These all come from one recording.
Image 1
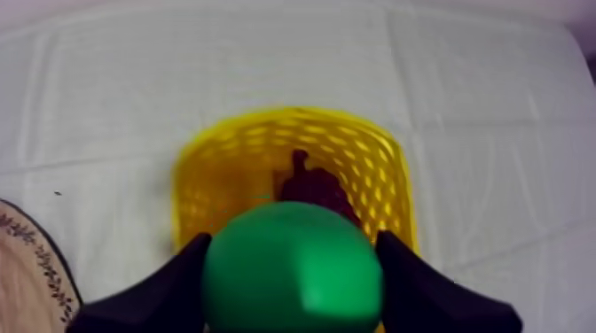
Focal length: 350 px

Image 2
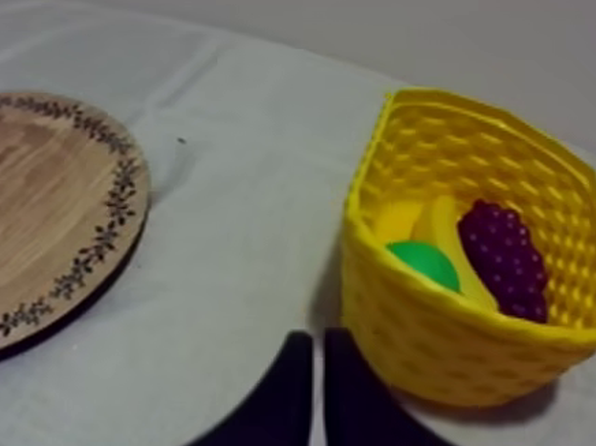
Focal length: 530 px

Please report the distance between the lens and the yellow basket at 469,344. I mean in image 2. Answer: 0.250 m
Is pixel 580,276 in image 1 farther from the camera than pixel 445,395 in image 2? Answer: yes
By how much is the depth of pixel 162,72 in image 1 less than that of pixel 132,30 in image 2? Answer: 0.262 m
